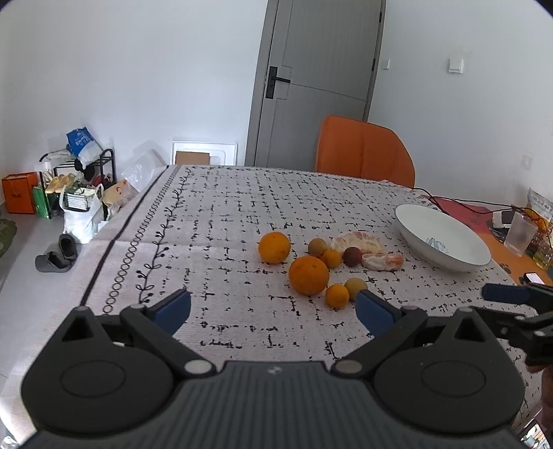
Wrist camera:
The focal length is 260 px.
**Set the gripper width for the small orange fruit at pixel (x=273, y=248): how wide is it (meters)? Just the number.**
0.038

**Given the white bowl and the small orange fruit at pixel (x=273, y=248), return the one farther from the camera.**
white bowl

